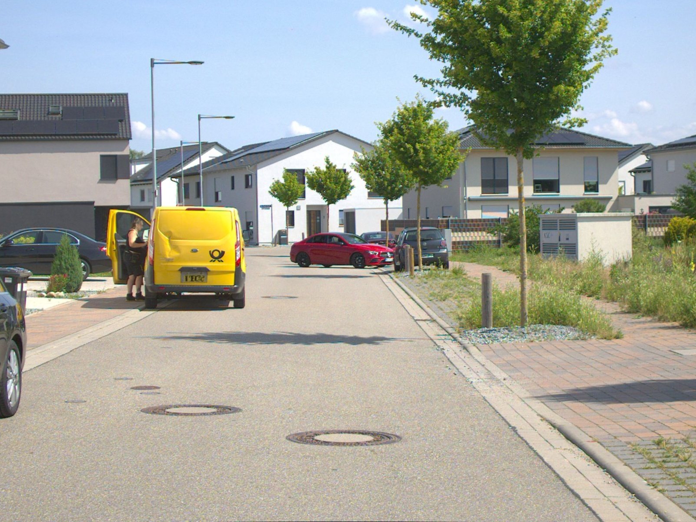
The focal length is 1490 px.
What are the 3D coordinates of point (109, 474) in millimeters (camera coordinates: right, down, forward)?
(-1494, 1334, 9353)

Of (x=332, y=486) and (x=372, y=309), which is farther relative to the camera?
(x=372, y=309)

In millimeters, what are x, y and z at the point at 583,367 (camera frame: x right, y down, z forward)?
(2621, 1175, 16590)

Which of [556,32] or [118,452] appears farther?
[556,32]

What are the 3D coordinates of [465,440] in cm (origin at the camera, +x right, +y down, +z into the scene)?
(87, 133, 1110)

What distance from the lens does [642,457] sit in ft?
32.6

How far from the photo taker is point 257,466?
32.0 ft

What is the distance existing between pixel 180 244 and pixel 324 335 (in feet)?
23.4

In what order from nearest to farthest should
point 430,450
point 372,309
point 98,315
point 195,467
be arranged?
point 195,467
point 430,450
point 98,315
point 372,309

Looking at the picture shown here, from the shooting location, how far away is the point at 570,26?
1984 cm

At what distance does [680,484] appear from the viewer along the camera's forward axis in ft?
29.2

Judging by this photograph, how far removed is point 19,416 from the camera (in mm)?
12042

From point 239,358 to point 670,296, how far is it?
8870 mm

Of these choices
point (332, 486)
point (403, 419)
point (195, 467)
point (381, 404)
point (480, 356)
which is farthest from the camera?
point (480, 356)

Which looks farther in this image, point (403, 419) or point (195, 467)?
point (403, 419)

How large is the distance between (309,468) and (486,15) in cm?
1200

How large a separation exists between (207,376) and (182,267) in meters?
12.8

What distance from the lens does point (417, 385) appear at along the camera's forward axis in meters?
15.1

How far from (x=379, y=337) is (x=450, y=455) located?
11.2m

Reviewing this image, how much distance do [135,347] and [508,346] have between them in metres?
4.85

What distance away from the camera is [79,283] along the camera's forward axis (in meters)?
34.4

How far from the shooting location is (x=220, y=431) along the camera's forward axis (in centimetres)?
1152

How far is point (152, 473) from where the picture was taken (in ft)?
31.0
